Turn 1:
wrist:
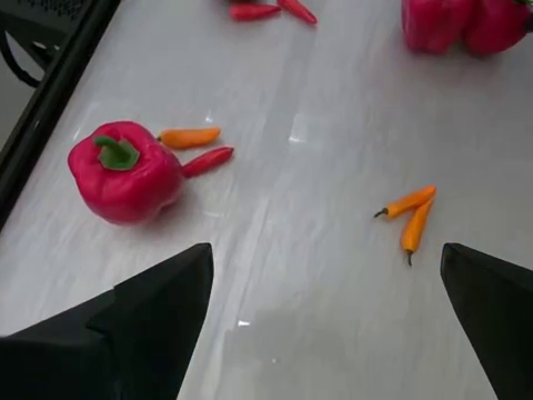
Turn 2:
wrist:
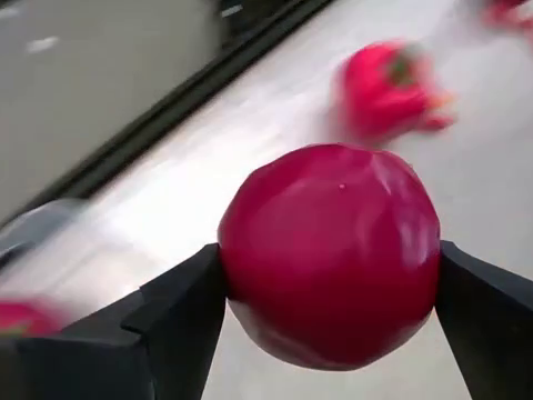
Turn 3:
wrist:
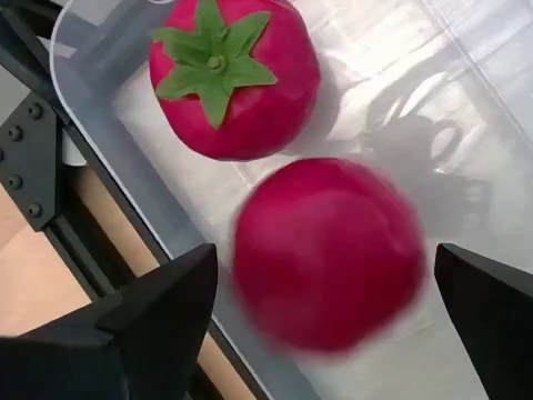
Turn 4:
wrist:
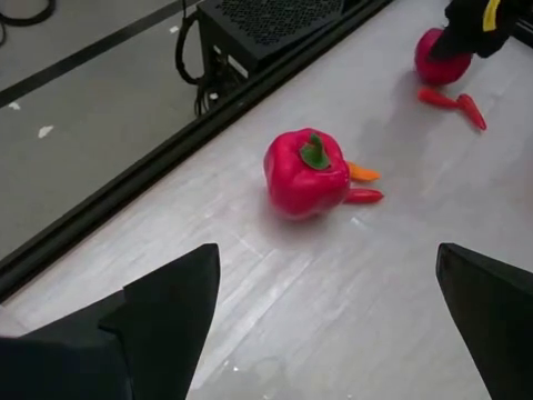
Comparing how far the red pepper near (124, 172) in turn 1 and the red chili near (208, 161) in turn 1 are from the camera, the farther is the red chili.
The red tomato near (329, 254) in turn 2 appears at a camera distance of 81 millimeters.
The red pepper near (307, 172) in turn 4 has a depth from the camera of 289 millimeters.
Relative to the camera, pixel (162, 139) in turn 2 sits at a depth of 315 millimeters.
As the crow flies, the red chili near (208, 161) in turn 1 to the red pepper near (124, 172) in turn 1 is 88 millimeters.
